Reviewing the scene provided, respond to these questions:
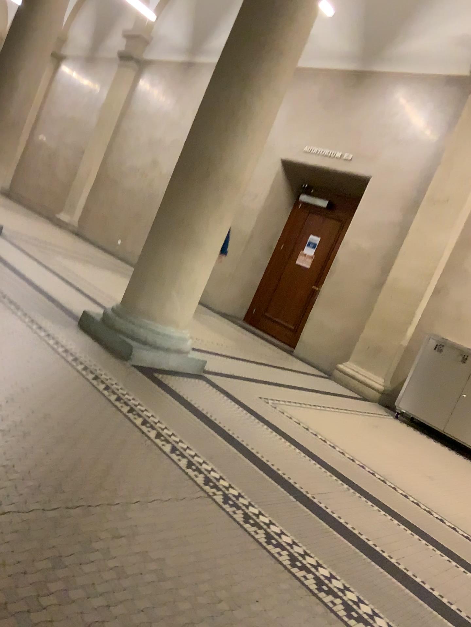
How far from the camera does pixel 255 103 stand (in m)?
3.53

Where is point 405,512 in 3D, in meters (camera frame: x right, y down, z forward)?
(0.91, 1.10, 2.81)

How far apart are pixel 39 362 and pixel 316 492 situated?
153cm

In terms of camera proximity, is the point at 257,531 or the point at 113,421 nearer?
the point at 257,531

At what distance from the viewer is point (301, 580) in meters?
1.75

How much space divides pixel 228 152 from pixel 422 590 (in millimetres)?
2768

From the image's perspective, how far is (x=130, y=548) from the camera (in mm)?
1510

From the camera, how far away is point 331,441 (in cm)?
363

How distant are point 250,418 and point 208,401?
285mm

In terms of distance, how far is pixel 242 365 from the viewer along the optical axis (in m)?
4.68

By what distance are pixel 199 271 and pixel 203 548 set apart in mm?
2321

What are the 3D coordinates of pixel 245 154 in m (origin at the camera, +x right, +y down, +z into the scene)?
(0.07, -1.05, 3.60)

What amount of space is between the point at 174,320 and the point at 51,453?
196 centimetres

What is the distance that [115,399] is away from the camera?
8.58 feet

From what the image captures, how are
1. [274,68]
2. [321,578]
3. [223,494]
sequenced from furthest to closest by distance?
[274,68]
[223,494]
[321,578]

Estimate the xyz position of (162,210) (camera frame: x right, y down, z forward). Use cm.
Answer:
(-52, -68, 372)

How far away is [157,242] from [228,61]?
1.34 metres

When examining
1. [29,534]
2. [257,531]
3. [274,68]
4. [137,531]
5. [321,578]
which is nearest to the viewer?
[29,534]

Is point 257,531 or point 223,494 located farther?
point 223,494

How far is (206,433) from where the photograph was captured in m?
2.72

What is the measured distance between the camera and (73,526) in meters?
1.49

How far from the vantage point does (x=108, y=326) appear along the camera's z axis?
3596mm
